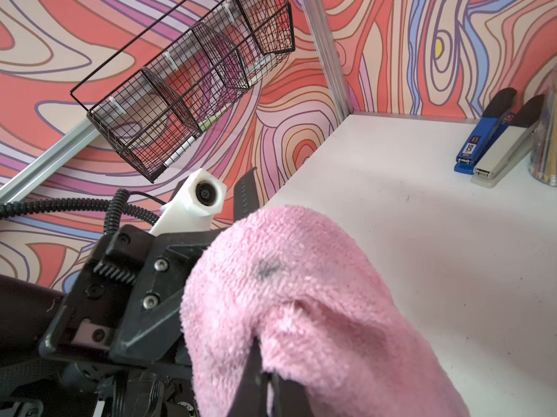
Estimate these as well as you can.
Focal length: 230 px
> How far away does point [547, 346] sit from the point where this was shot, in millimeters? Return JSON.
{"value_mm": 257}
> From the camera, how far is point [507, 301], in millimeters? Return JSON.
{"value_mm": 295}
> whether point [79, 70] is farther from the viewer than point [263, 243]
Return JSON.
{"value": true}
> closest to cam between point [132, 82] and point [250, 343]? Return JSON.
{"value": "point [250, 343]"}
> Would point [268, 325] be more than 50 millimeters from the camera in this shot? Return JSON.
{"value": true}
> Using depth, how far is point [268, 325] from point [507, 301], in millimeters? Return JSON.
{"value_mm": 367}
